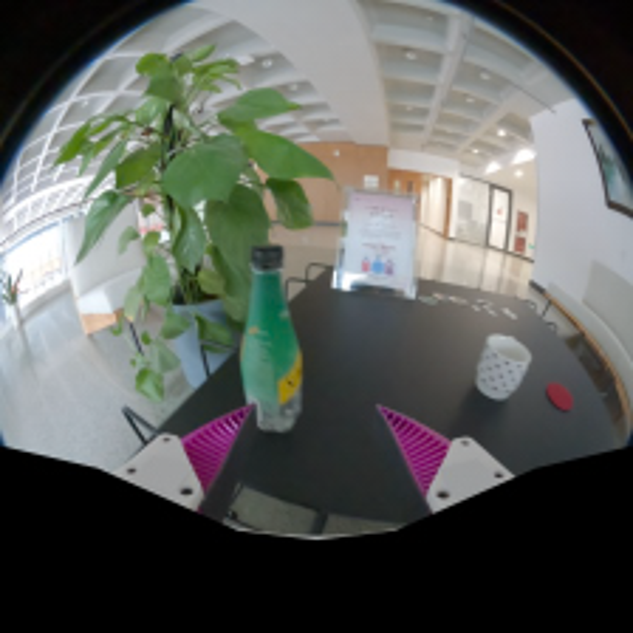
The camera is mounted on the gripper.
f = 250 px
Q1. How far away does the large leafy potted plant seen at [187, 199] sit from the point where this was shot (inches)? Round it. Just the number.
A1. 14

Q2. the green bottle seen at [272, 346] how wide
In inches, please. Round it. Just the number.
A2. 2

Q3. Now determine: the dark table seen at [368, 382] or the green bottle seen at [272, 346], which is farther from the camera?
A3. dark table

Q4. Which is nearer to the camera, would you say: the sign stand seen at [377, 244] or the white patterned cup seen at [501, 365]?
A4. white patterned cup

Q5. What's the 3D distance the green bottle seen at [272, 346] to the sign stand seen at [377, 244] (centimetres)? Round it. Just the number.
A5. 59

